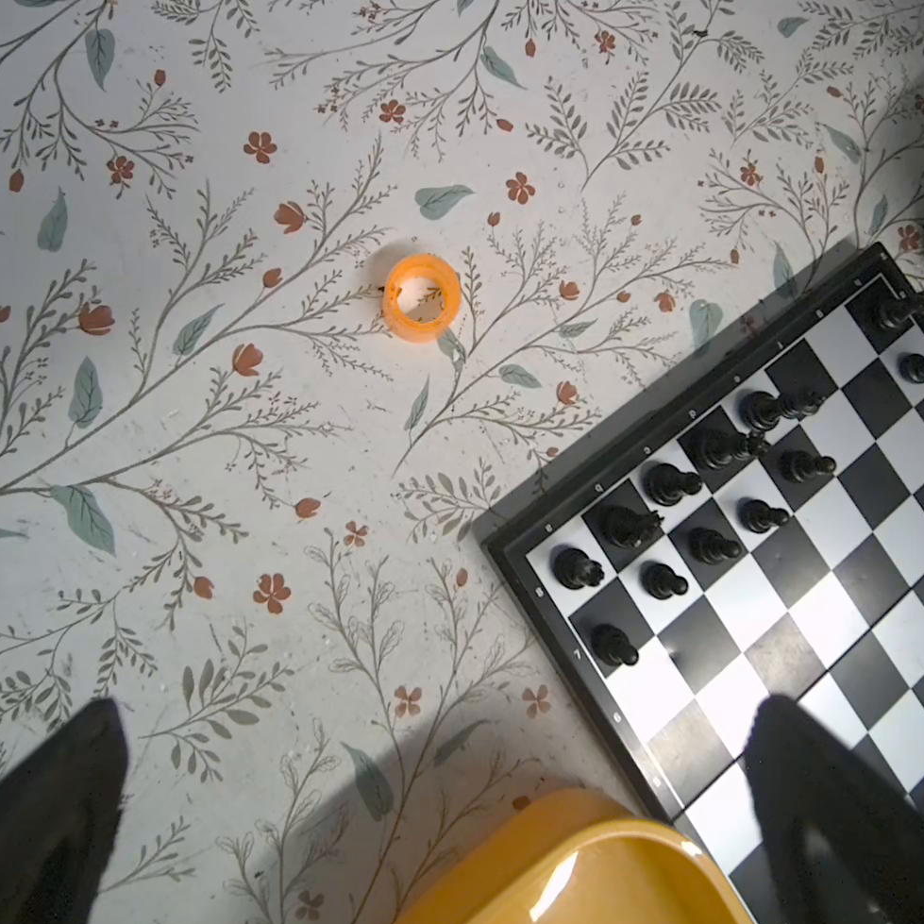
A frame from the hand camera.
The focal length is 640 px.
Operator: Would the fingertips move past the black-and-silver checked chessboard at x=898, y=612 with the gripper advancing 40 centimetres? Yes or no?
Robot: Yes
Operator: To come in line with the stationary gripper, must the black-and-silver checked chessboard at x=898, y=612 move to the left? Yes or no?
Robot: Yes
